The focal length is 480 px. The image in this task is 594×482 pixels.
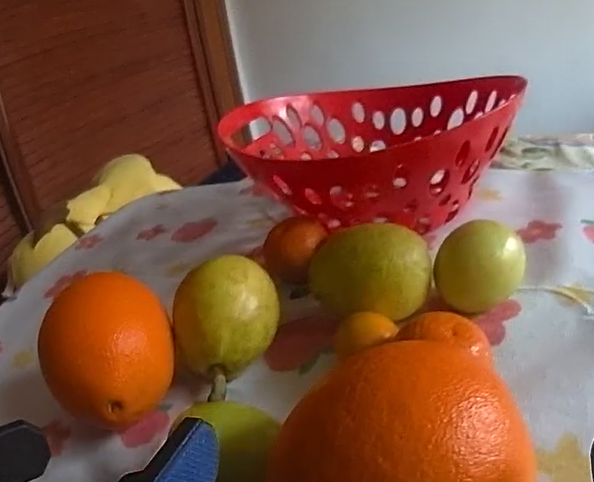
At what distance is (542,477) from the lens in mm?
150

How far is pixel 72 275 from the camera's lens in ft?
1.484

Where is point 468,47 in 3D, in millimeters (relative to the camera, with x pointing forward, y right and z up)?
(1887, 715, 879)

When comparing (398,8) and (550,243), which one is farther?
(398,8)

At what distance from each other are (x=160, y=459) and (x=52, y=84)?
106.1 cm

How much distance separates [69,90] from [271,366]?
97.4 cm

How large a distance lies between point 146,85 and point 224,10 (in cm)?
135.3

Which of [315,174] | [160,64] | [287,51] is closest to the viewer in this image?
[315,174]

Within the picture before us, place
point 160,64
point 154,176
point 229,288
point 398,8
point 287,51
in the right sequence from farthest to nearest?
1. point 287,51
2. point 398,8
3. point 160,64
4. point 154,176
5. point 229,288

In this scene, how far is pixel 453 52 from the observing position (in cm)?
193.2

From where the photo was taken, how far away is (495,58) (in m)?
1.858

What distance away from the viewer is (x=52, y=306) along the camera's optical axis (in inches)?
8.95

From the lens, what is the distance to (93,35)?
1006 mm

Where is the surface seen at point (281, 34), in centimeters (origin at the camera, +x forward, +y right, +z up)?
(225.3, -11.7, 104.1)

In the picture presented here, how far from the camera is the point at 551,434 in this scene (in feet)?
0.544

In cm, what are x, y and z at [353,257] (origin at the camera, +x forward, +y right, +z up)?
(24.8, 3.0, -0.9)

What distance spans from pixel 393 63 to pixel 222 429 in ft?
7.128

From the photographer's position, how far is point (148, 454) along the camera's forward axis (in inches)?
8.58

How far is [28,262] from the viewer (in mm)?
688

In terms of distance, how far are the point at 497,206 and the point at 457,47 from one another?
1.840m

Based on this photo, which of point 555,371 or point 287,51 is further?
point 287,51

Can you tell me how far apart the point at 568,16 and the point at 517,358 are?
78.78 inches

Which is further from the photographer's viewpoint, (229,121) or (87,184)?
(87,184)
